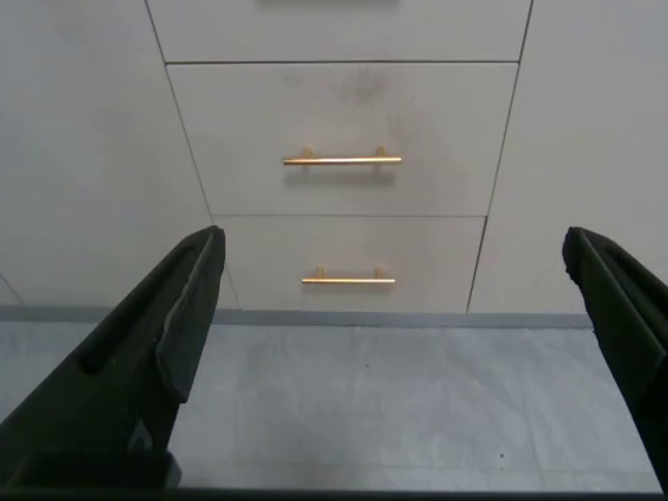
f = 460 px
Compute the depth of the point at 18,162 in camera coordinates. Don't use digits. Sixty-nine centimetres.
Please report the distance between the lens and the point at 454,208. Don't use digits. Seventy-one centimetres.
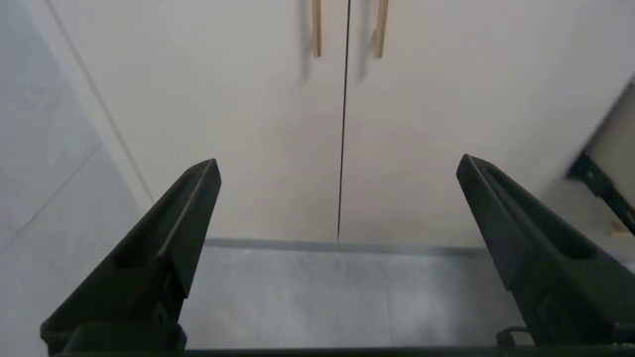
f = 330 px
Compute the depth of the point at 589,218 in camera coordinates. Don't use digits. Seventy centimetres.
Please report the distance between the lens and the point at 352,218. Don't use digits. Seventy-three centimetres.
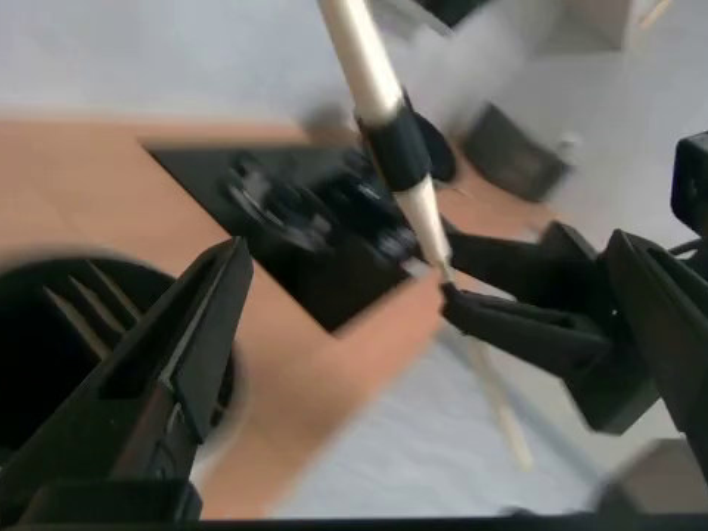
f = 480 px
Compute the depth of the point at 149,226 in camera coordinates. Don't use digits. Sixty-five centimetres.
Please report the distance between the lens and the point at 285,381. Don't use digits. Fifty-nine centimetres.
